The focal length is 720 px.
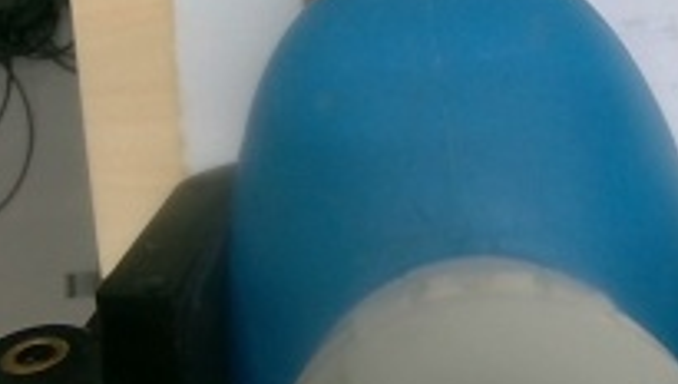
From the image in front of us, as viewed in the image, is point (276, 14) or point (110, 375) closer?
point (110, 375)

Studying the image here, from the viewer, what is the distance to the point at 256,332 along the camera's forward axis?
0.271ft

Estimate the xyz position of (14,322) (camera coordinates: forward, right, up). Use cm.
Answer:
(142.2, -62.5, -25.2)

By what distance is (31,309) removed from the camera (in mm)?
1415

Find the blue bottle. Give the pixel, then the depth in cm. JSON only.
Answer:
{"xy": [454, 170], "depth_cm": 7.6}

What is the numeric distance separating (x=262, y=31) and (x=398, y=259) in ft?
1.563

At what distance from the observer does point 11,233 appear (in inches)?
55.33

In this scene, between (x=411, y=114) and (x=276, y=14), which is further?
(x=276, y=14)

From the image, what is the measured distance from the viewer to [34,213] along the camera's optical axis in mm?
1395

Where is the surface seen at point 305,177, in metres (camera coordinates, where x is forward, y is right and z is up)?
(0.082, -0.004, 0.002)

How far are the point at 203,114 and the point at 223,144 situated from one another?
27 millimetres

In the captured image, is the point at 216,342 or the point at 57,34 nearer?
the point at 216,342

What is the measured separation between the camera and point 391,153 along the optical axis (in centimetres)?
7.9

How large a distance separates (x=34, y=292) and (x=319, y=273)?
1466mm

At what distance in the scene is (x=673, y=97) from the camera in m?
0.472

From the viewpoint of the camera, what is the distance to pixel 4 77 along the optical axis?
137.6 cm

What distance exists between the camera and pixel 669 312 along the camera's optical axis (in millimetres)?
77
